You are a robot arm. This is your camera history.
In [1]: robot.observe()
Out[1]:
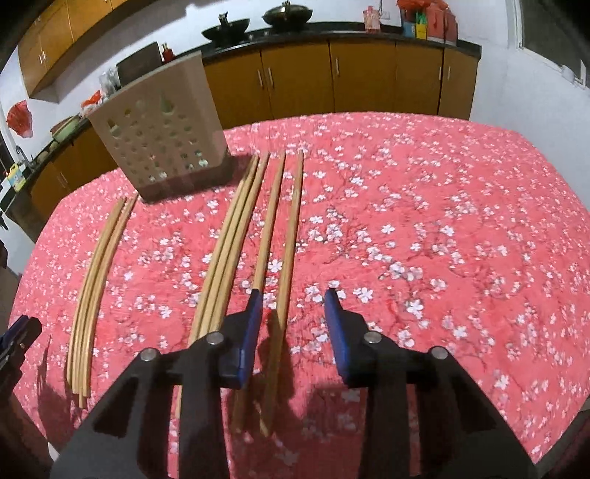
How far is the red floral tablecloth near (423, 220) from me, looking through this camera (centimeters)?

About 17 centimetres.

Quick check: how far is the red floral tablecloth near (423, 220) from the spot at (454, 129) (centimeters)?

About 26 centimetres.

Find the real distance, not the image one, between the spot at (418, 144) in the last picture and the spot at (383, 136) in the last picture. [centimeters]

About 5 centimetres.

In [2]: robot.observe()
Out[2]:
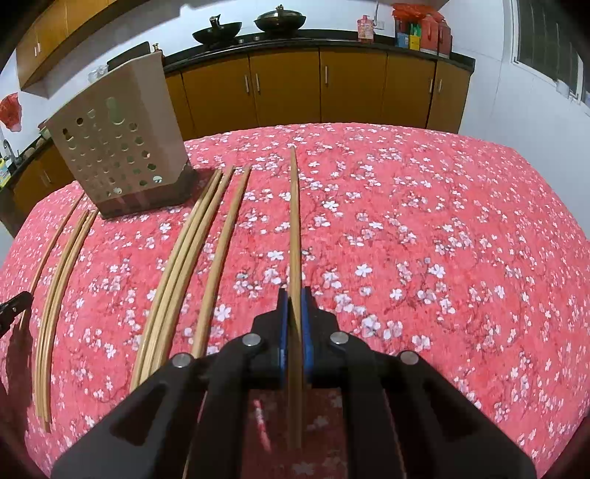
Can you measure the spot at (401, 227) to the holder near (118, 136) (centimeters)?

About 25 centimetres.

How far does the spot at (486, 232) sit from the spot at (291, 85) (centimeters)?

About 125 centimetres.

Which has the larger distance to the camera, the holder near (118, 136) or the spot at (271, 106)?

The spot at (271, 106).

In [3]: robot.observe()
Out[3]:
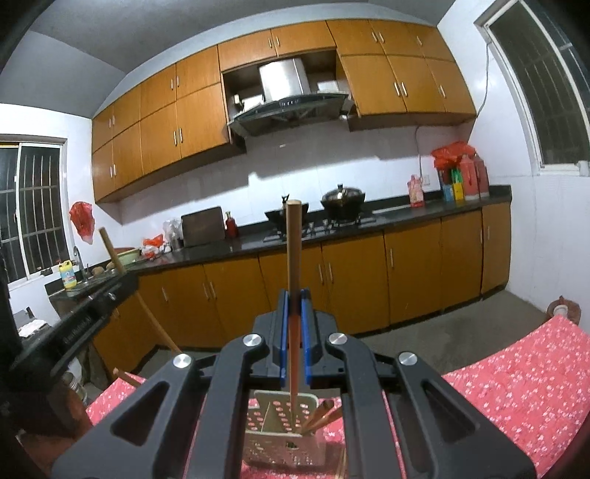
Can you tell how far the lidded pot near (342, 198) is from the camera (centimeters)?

About 144 centimetres.

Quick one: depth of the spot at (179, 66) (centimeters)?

About 132 centimetres.

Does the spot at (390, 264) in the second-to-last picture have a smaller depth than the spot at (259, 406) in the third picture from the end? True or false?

False.

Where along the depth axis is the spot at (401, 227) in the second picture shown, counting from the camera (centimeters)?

About 16 centimetres.

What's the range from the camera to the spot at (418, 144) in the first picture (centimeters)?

About 25 centimetres.

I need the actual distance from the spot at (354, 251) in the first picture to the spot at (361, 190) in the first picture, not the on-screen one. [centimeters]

About 7 centimetres.

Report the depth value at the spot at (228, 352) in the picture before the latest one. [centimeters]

About 6 centimetres.

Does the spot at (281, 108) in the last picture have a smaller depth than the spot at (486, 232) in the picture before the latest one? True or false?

False.

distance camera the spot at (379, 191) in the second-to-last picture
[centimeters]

About 19 centimetres.

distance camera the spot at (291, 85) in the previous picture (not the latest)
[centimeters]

About 104 centimetres.

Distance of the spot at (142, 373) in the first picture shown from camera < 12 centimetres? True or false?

True.

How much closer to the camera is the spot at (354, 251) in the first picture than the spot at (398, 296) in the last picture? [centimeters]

116 centimetres.

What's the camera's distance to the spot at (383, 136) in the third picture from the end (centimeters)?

About 26 centimetres.

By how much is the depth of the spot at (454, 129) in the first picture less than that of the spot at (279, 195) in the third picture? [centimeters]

156 centimetres.

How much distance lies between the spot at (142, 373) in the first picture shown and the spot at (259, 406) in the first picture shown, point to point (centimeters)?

About 8 centimetres.

